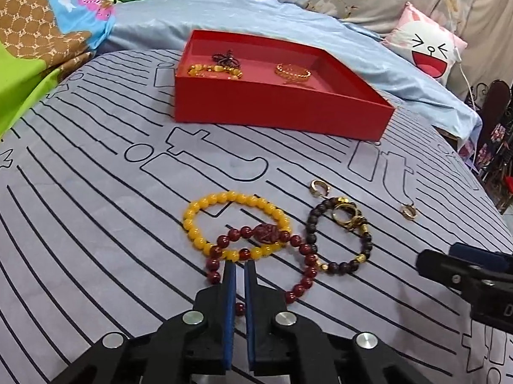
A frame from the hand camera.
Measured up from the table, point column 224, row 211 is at 0.0 cm.
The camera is 13.9 cm above the table.
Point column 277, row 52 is 2.1 cm above the table.
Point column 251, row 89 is 4.2 cm above the table.
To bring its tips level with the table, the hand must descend 2.0 cm.
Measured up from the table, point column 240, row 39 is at 3.6 cm.
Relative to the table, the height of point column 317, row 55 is 3.2 cm.
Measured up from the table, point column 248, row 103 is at 2.8 cm.
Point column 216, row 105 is 2.2 cm above the table.
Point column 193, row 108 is 1.7 cm above the table.
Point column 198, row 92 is 3.5 cm above the table.
